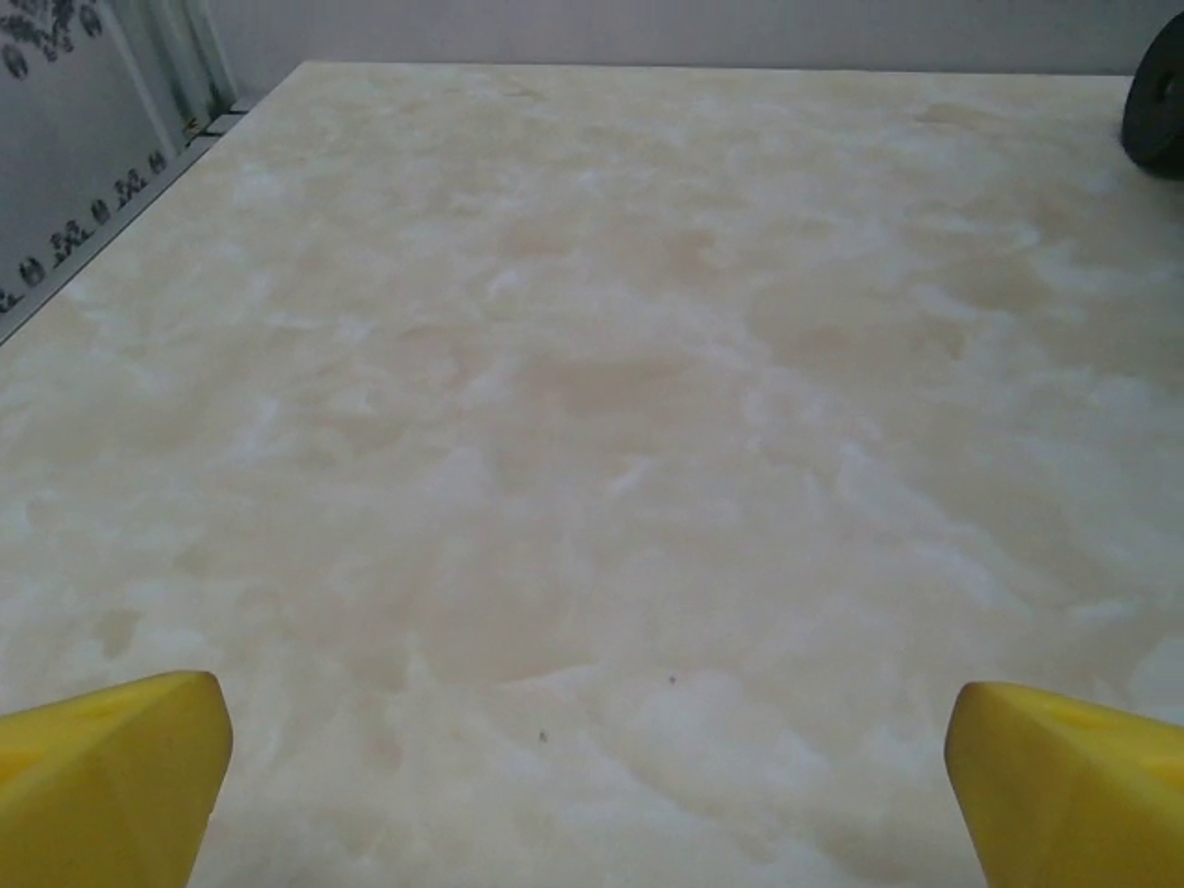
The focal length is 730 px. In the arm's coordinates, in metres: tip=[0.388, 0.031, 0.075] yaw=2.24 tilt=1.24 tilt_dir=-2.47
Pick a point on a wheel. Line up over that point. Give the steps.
Wheel: pixel (1153, 119)
Going straight down, the gripper lands at: (585, 862)
Gap right in the picture ≈ 0.240 m
Gap up in the picture ≈ 0.276 m
Picture right, in the arm's axes = (cos(yaw), sin(yaw)) = (cos(2.24), sin(2.24)) = (-0.620, 0.784)
Picture up, in the arm's axes = (-sin(yaw), cos(yaw)) = (-0.784, -0.620)
Move = gap right · picture right + gap up · picture up = 0.240 · (-0.620, 0.784) + 0.276 · (-0.784, -0.620) = (-0.365, 0.017) m
New position = tip + move = (0.388, 0.031) + (-0.365, 0.017) = (0.023, 0.048) m
Length of the move = √((-0.365)² + 0.017²) = 0.365 m
Already lined up (within 0.02 m)? 0.365 ≥ 0.02, so no
